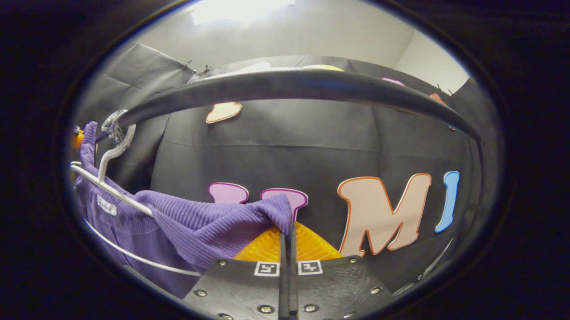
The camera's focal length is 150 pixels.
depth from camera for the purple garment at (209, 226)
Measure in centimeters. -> It's about 10.8 cm away.
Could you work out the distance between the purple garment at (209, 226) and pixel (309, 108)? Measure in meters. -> I'd say 0.451 m.
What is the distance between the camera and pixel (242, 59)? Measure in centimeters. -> That's 62.6 cm.
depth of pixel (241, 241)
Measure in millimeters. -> It's 119 mm away.
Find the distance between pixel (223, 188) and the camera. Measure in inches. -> Maybe 15.5 in.
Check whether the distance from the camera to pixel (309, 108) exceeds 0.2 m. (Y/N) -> Y
